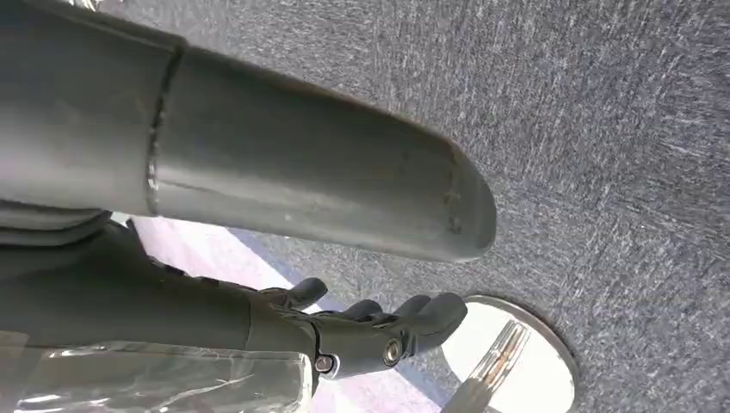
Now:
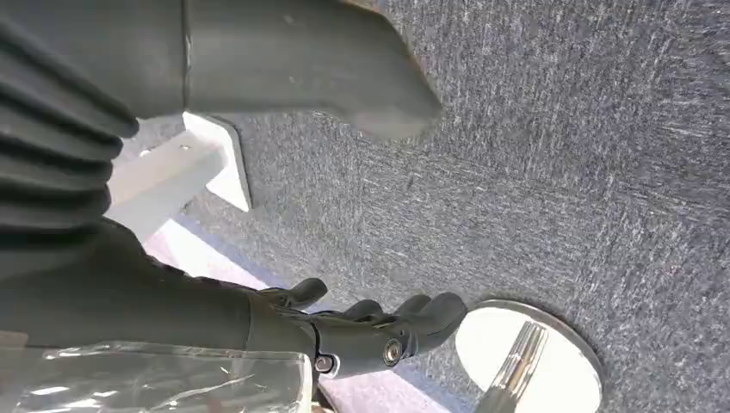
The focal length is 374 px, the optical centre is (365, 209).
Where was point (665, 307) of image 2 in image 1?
[645, 320]
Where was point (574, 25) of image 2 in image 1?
[586, 31]
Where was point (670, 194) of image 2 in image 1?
[661, 210]
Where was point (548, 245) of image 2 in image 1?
[539, 248]
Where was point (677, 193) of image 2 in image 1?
[669, 209]
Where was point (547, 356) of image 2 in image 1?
[527, 356]
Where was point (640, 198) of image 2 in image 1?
[632, 211]
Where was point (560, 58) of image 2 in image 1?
[569, 63]
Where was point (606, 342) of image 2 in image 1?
[584, 347]
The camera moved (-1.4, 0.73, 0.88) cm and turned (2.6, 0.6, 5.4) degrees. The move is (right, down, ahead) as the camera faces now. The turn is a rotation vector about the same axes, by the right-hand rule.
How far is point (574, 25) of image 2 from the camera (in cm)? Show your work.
Match in image 1: (586, 31)
Lens distortion: small
Without the rotation = (586, 31) rotated by (-2.6, -0.6, -5.4) degrees = (560, 33)
Shift in x = 560 - 574 = -14 px
Pixels from centre = 560 - 365 = 195 px
Depth = (focal length · move right - pixels from centre · move ahead) / shift = (374 · (-1.4) - 195 · 0.88) / (-14) = (-523.6 - 171.6) / (-14) = -695.2 / (-14) = 49.7 cm
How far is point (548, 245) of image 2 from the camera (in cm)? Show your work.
Match in image 1: (539, 248)
Lens distortion: small
Without the rotation = (539, 248) rotated by (-2.6, -0.6, -5.4) degrees = (539, 249)
Shift in x = 539 - 548 = -9 px, too small to triangulate
Estimated depth ≈ 67.5 cm
